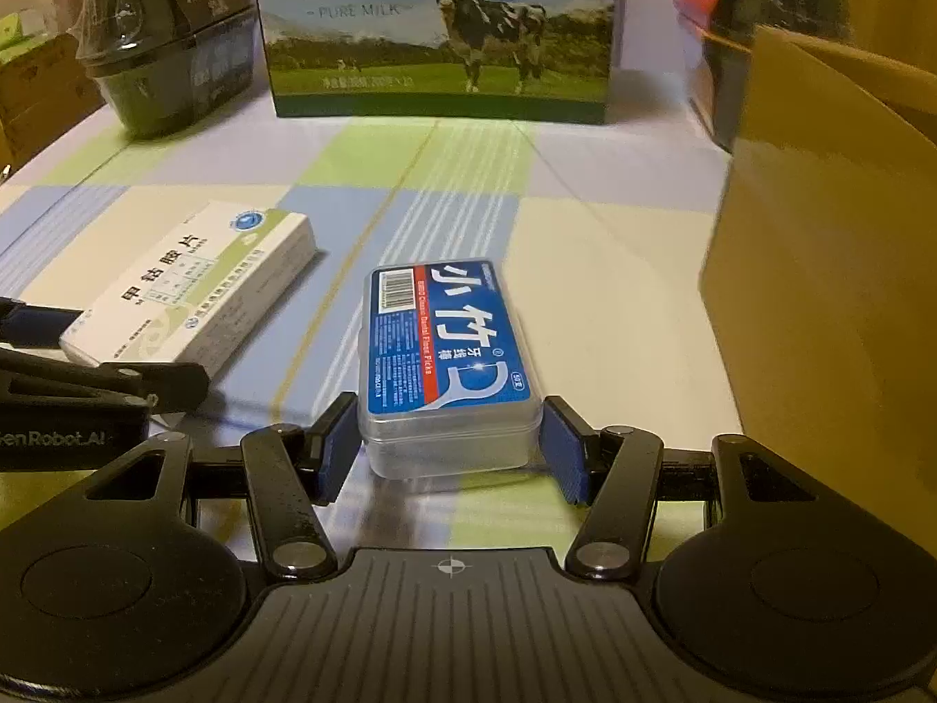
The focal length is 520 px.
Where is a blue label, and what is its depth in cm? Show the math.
Pixel: (442, 345)
Edge pixels: (368, 343), (511, 328)
Size in pixels = sqrt((511 - 368)**2 + (343 - 328)**2) = 144 px
True size ~ 4.1 cm
Distance = focal length * true size / size in pixels = 520 * 4.1 / 144 = 14.8 cm
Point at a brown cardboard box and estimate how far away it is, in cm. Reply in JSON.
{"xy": [853, 276], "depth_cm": 10.1}
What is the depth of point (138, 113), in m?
0.376
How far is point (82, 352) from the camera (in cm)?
17.2
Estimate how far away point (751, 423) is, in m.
0.159
